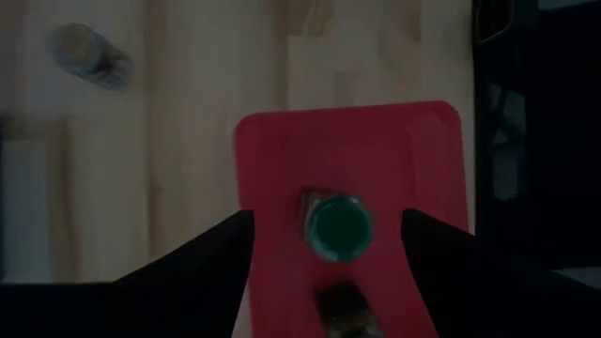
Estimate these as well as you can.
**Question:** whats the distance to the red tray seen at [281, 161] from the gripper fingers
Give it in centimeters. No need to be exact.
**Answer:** 20 centimetres

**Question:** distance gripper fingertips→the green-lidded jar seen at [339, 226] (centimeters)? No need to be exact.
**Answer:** 10 centimetres

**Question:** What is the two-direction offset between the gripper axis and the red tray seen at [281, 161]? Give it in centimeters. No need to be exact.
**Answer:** left 3 centimetres, down 4 centimetres

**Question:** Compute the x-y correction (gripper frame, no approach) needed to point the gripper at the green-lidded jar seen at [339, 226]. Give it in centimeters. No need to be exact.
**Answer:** right 1 centimetre / down 5 centimetres

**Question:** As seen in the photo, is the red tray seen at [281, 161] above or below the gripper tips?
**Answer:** above

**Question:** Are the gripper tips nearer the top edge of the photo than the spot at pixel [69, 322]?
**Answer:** yes

